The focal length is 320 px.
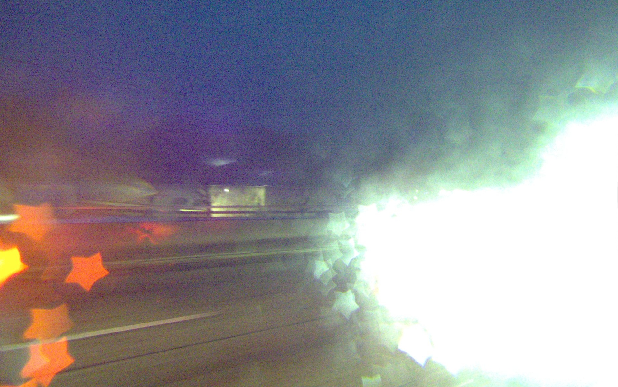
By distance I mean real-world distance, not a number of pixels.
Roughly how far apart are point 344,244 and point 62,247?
6470mm

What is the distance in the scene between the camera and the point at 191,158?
3372 cm

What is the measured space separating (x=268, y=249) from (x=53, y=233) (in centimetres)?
431

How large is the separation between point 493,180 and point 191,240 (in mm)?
84534

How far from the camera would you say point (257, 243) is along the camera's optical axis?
25.9ft

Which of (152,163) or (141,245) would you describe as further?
(152,163)

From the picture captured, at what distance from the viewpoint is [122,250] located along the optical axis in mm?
6464

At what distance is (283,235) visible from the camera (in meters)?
8.34

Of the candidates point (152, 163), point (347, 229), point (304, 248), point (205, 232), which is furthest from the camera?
point (152, 163)

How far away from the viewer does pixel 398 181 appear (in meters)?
50.5

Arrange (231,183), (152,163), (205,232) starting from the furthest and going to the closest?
(231,183)
(152,163)
(205,232)

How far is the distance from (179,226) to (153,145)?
33281 mm

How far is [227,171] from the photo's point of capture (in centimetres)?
3845

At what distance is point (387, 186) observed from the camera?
147 feet

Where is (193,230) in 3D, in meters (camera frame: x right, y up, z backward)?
(-2.68, -0.75, -7.22)

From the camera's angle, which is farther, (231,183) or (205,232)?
(231,183)

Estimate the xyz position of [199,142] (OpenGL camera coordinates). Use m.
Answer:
(-13.10, 6.03, -37.11)

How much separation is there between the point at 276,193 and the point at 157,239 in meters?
50.0

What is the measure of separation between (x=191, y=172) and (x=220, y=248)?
3186cm

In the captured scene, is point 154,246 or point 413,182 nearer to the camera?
point 154,246

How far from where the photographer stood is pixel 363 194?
46.5m

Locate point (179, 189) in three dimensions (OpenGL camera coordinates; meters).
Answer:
(-22.95, 1.06, -55.06)

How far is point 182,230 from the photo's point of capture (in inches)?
280
